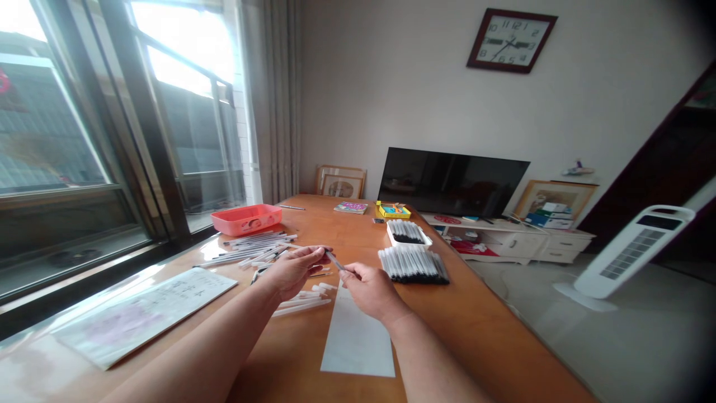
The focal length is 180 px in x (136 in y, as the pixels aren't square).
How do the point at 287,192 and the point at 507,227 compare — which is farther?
the point at 507,227

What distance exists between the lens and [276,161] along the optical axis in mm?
1202

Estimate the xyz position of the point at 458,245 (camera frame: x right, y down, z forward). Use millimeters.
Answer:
(1118, 590, 2028)

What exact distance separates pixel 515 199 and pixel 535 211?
1.143 ft

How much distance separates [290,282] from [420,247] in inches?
15.21

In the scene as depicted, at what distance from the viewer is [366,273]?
1.003 ft

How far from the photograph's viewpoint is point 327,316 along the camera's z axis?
32.7cm

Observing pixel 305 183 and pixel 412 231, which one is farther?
pixel 305 183

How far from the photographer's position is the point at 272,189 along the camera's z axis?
4.139 ft

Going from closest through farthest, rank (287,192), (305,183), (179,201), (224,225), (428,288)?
1. (428,288)
2. (224,225)
3. (179,201)
4. (287,192)
5. (305,183)

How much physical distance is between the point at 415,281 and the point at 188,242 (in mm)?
1179

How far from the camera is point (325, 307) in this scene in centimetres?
34.4

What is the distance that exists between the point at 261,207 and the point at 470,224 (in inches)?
72.36

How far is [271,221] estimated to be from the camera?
26.75 inches

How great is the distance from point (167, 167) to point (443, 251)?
1.187 m

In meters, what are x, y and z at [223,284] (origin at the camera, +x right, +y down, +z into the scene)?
(-0.291, 0.221, 0.382)

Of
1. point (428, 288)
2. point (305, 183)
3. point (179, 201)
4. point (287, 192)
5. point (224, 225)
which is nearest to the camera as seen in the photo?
point (428, 288)

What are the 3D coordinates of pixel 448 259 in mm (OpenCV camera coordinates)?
(282, 224, 565)

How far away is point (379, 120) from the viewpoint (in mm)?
2030

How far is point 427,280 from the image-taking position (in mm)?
432

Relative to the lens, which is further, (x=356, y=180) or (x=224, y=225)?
(x=356, y=180)

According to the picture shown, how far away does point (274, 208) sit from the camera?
0.766 meters

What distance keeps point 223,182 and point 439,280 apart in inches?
59.97
